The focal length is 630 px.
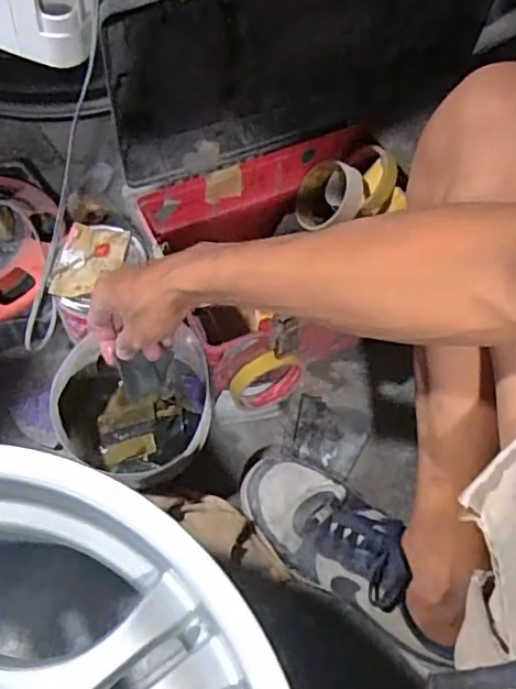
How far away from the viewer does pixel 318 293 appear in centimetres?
40.9

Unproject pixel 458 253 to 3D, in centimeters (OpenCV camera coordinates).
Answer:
(11.1, -5.1, 35.2)

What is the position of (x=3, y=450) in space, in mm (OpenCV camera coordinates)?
(-173, 72, 428)

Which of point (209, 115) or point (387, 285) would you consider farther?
point (209, 115)

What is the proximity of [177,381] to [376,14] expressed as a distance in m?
0.417

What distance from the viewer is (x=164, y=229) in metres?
0.675

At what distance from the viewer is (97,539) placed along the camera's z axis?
17.69 inches

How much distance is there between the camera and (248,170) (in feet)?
2.183

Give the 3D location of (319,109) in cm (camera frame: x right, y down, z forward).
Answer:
(6.7, -25.7, 67.6)

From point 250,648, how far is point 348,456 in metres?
0.328

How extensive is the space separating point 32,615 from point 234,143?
51.0cm

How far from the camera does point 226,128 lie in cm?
64.9

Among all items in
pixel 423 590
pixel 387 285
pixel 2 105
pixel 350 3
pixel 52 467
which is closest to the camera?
pixel 387 285

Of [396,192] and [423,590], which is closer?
[423,590]

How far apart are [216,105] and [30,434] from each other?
38.9cm

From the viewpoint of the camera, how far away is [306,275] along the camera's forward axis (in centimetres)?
41.0

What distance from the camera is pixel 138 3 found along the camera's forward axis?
1.545 ft

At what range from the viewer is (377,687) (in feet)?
1.908

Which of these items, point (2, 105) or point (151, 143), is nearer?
point (151, 143)

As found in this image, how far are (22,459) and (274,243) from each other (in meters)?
0.226

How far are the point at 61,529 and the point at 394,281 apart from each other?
29.0 centimetres

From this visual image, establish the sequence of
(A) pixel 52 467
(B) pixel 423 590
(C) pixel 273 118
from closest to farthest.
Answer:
(A) pixel 52 467
(B) pixel 423 590
(C) pixel 273 118

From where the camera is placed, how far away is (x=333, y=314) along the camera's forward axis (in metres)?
0.410
